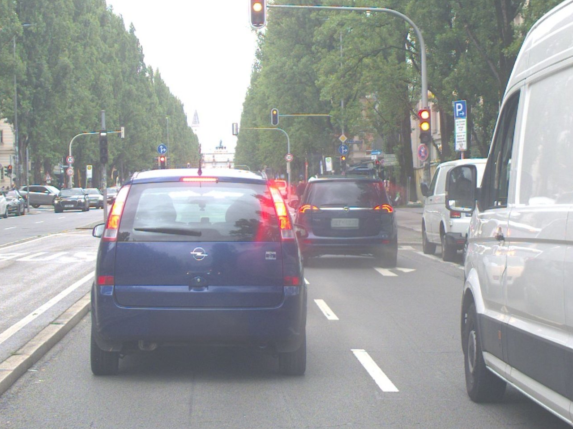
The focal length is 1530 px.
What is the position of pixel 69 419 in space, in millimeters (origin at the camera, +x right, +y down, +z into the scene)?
(-1371, 1285, 9637)

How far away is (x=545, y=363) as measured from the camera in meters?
8.23

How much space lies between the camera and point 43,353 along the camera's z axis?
12518mm

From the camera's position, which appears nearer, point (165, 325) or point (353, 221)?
point (165, 325)

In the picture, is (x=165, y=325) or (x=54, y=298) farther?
(x=54, y=298)

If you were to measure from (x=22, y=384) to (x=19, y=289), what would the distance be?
8.51 m

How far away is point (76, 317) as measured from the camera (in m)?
15.8

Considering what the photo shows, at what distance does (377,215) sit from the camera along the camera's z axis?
26.7 metres

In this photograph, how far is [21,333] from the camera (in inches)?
552

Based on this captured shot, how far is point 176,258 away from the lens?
11.4 m

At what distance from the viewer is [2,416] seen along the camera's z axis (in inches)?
385

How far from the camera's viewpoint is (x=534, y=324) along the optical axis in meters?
8.64

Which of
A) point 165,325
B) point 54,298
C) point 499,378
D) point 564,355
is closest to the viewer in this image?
point 564,355

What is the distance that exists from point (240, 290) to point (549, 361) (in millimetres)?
3688

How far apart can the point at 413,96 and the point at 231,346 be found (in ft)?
183

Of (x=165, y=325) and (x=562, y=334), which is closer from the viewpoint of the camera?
(x=562, y=334)

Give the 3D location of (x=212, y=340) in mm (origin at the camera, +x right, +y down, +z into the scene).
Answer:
(-548, 928, 11319)

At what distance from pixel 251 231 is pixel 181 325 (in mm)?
954

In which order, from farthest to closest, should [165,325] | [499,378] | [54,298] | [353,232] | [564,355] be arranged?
[353,232], [54,298], [165,325], [499,378], [564,355]

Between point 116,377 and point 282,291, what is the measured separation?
149 cm

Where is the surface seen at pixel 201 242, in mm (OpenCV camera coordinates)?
(-636, 207, 11419)

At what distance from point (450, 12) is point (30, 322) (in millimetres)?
42929

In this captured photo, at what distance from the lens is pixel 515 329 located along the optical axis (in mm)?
9093
